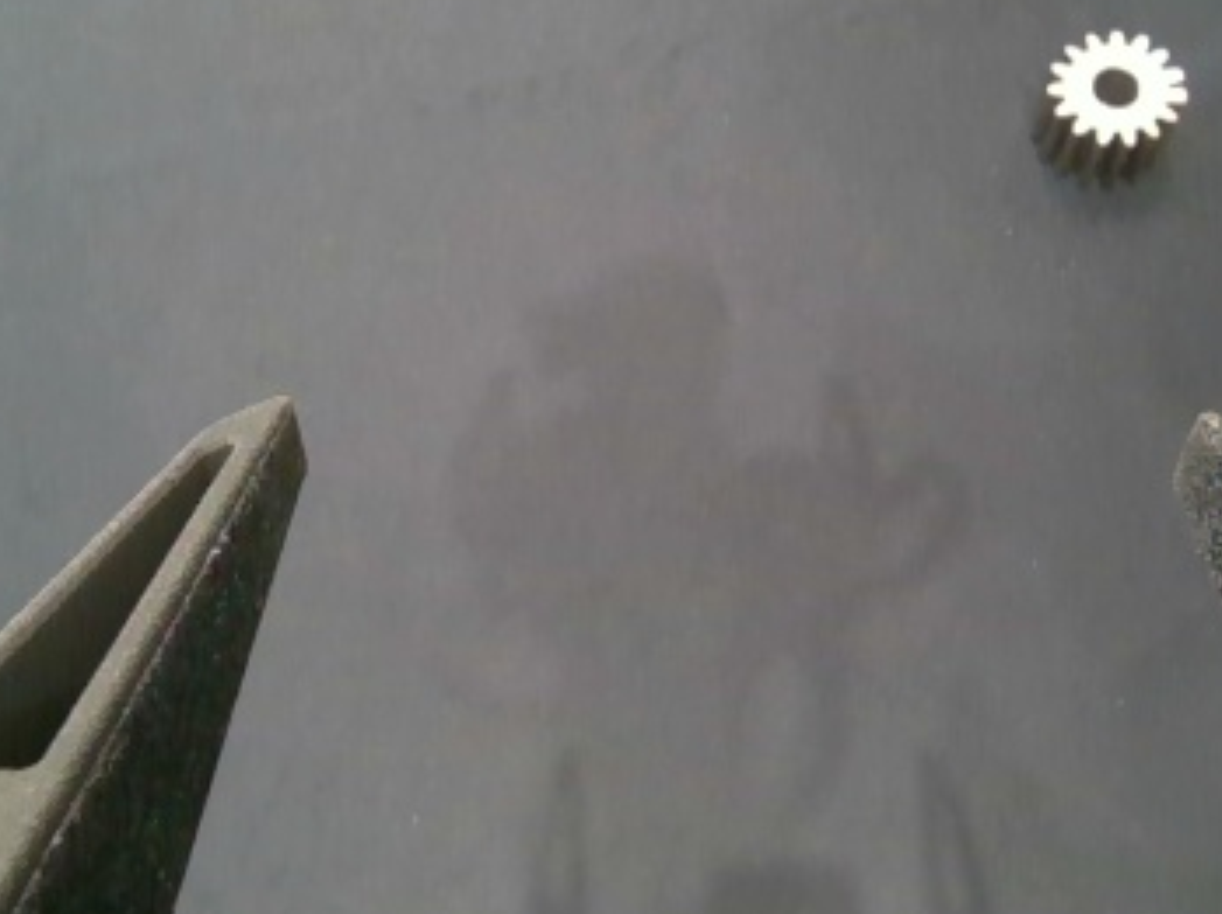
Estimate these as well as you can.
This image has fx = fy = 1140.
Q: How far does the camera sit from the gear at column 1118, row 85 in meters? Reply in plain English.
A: The gear at column 1118, row 85 has a depth from the camera of 0.37 meters.
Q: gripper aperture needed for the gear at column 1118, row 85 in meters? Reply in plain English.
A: The real width of the gear at column 1118, row 85 is roughly 0.04 meters.
